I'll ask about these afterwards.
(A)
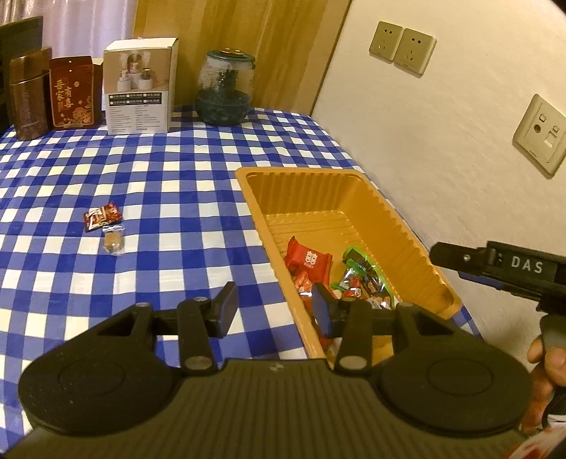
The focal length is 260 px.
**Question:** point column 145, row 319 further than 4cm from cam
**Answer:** Yes.

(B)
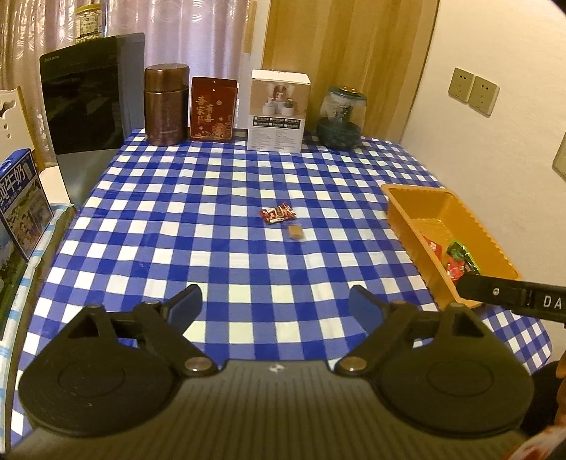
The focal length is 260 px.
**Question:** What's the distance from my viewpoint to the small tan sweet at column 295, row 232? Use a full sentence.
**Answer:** The small tan sweet at column 295, row 232 lies at roughly 42.0cm from the camera.

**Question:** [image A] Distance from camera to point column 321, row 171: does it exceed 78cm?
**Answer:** No.

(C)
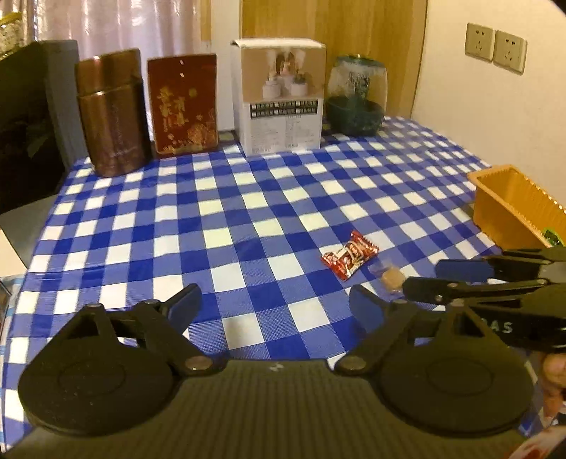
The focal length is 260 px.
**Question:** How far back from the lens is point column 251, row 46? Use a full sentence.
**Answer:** From the lens, point column 251, row 46 is about 31.1cm away.

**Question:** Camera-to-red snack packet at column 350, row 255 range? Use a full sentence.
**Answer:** The red snack packet at column 350, row 255 appears at a camera distance of 24.6cm.

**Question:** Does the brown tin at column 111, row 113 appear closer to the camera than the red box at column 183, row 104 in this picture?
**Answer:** Yes.

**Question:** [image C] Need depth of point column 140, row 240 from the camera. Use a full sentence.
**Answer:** The estimated depth of point column 140, row 240 from the camera is 25.9cm.

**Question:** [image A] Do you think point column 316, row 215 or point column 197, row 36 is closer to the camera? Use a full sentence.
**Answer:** Depth-wise, of point column 316, row 215 and point column 197, row 36, the nearer is point column 316, row 215.

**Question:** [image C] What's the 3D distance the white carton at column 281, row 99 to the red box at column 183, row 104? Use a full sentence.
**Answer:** Taking depth into account, the white carton at column 281, row 99 and the red box at column 183, row 104 are 15.0cm apart.

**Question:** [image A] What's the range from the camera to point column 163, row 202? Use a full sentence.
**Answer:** The camera is separated from point column 163, row 202 by 35.2cm.

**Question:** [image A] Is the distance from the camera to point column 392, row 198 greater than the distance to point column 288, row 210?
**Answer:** Yes.

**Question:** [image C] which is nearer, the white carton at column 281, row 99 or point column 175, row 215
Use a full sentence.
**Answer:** Depth-wise, of the white carton at column 281, row 99 and point column 175, row 215, the nearer is point column 175, row 215.

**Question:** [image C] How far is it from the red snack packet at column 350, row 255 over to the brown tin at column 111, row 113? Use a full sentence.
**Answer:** The segment joining the red snack packet at column 350, row 255 and the brown tin at column 111, row 113 has a length of 37.0cm.

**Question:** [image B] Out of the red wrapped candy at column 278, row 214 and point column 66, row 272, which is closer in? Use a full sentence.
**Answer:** Comparing the red wrapped candy at column 278, row 214 and point column 66, row 272, the smaller distance from the camera belongs to point column 66, row 272.

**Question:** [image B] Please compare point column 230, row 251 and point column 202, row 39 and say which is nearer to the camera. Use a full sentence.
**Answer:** Comparing how far point column 230, row 251 and point column 202, row 39 are from the camera, the nearer is point column 230, row 251.

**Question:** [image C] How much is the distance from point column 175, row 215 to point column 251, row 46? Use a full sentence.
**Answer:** Measured in 3D, the distance from point column 175, row 215 to point column 251, row 46 is 25.5cm.

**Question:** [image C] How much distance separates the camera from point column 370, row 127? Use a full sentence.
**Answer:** The z-distance from the camera to point column 370, row 127 is 48.8cm.

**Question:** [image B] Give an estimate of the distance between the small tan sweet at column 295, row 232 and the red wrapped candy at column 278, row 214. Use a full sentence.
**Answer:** Measured point to point, the small tan sweet at column 295, row 232 and the red wrapped candy at column 278, row 214 are 4.9cm apart.

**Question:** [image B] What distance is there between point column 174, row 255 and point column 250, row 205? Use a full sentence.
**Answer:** A straight line from point column 174, row 255 to point column 250, row 205 would be 17.1cm long.

